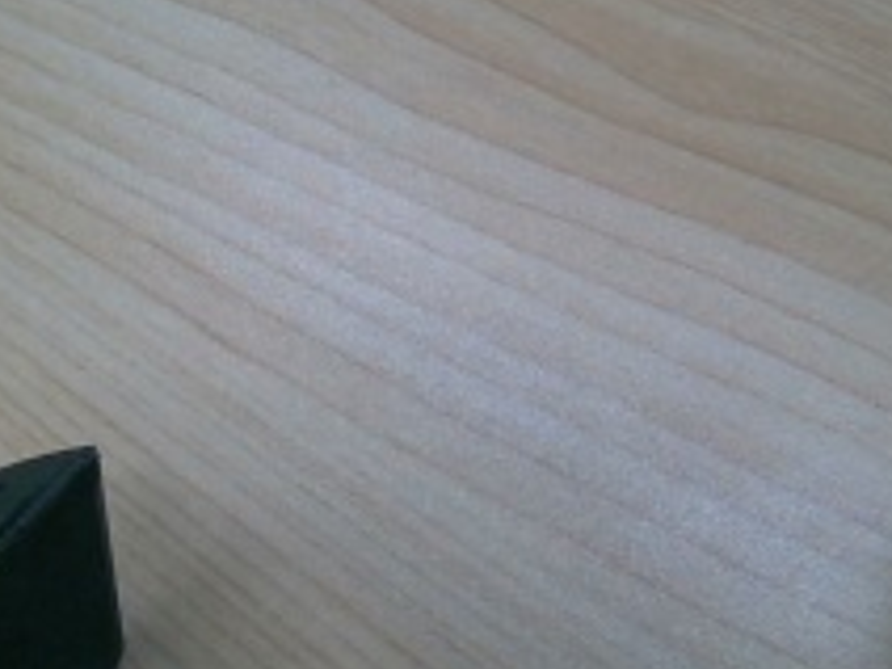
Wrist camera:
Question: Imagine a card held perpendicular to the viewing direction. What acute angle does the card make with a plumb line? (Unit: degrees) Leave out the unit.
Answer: 60

